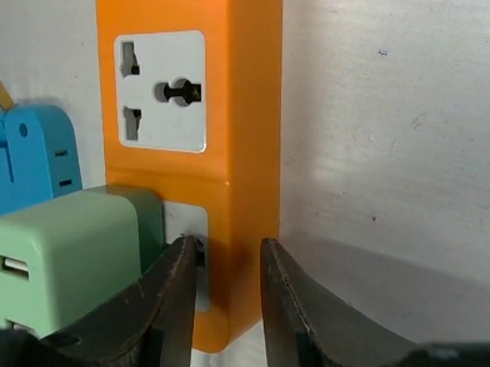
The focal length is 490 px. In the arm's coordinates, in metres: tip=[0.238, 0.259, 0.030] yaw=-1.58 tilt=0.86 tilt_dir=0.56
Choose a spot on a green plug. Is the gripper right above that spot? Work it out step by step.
Green plug: at (68, 257)
Where the gripper would land: (229, 250)
Error right in the picture ≈ -0.018 m
Error up in the picture ≈ 0.007 m
Picture right, in the arm's axes = (cos(yaw), sin(yaw)) = (cos(-1.58), sin(-1.58)) = (-0.009, -1.000)
Picture up, in the arm's axes = (-sin(yaw), cos(yaw)) = (1.000, -0.009)
Move = error right × picture right + error up × picture up = -0.018 × (-0.009, -1.000) + 0.007 × (1.000, -0.009) = (0.007, 0.018) m
Target = tip + move = (0.238, 0.259) + (0.007, 0.018) = (0.245, 0.277) m
Length of the move = √(0.007² + 0.018²) = 0.019 m
Lined up (within 0.02 m)? 0.019 < 0.02, so yes
